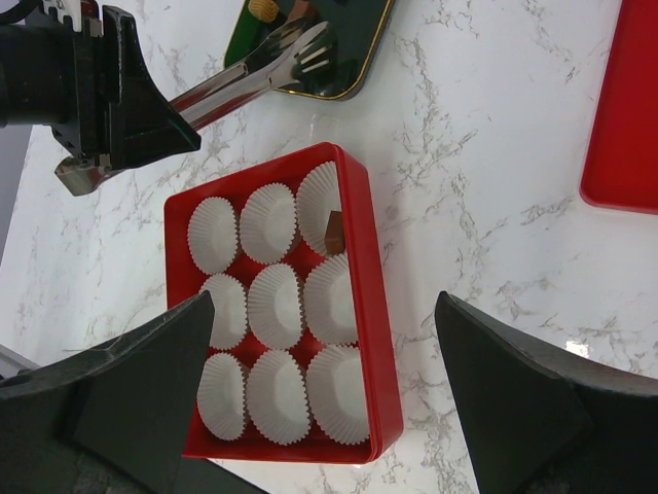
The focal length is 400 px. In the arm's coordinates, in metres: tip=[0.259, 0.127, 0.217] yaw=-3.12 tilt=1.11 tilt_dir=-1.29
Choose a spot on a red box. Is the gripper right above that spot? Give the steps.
Red box: at (289, 170)
Spot straight below the gripper: (441, 313)
Gap right in the image ≈ -0.122 m
Gap up in the image ≈ 0.132 m
Image right, in the arm's axes = (cos(yaw), sin(yaw)) = (cos(-3.12), sin(-3.12)) = (-1.000, -0.022)
Image up, in the arm's axes = (-sin(yaw), cos(yaw)) = (0.022, -1.000)
Move = gap right * image right + gap up * image up = -0.122 * (-1.000, -0.022) + 0.132 * (0.022, -1.000) = (0.125, -0.129) m
Goal = tip + move = (0.259, 0.127) + (0.125, -0.129) = (0.384, -0.002) m
Distance to move = sqrt(0.125^2 + (-0.129)^2) = 0.180 m
Lined up (within 0.02 m)? 0.180 >= 0.02, so no
